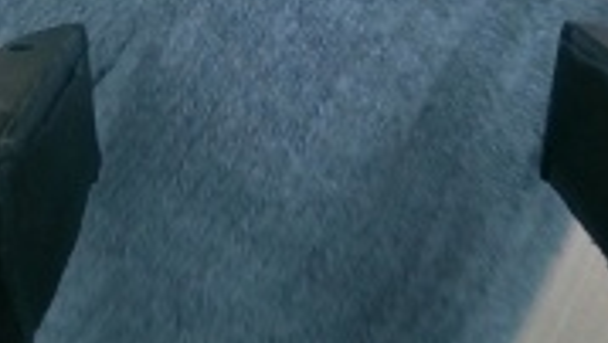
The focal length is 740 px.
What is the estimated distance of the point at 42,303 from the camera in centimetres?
8.2

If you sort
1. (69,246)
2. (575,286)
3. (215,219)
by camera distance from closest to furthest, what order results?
(69,246) → (215,219) → (575,286)

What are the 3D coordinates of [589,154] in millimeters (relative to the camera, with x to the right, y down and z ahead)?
(36, -2, 96)

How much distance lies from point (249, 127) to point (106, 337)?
40mm

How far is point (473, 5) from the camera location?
12.5 centimetres

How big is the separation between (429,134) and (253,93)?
0.030 meters

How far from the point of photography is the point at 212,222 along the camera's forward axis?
0.119 metres

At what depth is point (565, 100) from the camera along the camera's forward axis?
0.332ft

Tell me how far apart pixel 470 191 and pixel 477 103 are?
0.049 feet

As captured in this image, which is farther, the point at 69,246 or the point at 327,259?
the point at 327,259

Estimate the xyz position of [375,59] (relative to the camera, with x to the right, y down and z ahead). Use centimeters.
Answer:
(1.2, -1.9, 12.2)

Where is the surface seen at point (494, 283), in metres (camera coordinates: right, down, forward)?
(0.033, 0.019, 0.135)

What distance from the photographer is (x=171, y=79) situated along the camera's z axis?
0.388 ft

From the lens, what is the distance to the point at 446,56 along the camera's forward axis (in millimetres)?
124

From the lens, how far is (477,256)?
0.127m

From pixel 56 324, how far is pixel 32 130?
50 millimetres

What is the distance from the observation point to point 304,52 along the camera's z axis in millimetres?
120

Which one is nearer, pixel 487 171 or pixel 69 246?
pixel 69 246

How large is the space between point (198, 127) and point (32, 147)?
4.2 centimetres

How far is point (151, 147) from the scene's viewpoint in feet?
0.387

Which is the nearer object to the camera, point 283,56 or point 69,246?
point 69,246

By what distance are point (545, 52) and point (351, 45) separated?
0.113ft

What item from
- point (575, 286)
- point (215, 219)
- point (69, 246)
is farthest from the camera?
point (575, 286)
